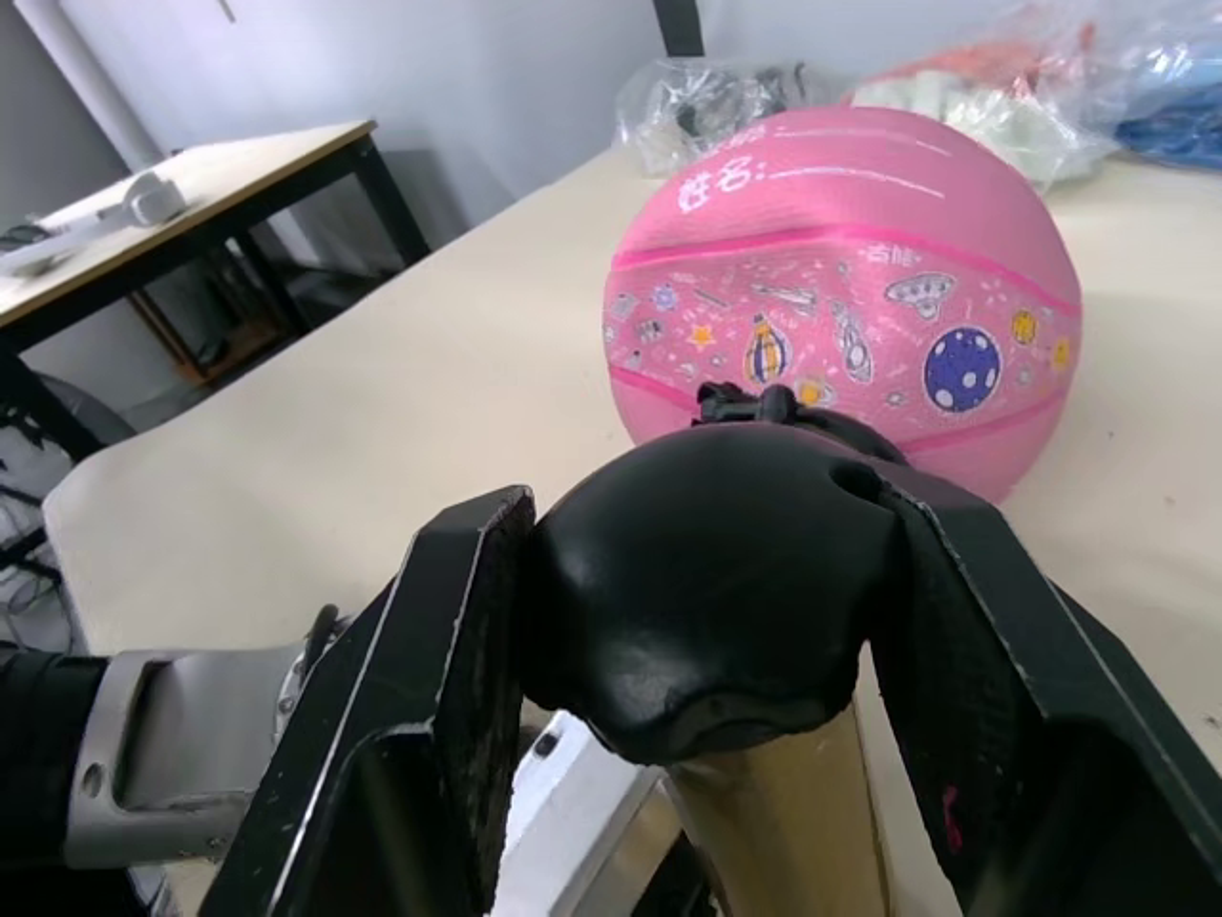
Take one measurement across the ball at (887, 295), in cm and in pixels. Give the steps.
Real span ≈ 16.8 cm
Endpoints: (617, 252), (1079, 327)
Span in the image = √((1079 − 617)² + (327 − 252)²) = 468 px
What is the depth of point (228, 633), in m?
0.42
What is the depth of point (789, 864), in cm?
11.1
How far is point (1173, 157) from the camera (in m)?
0.46
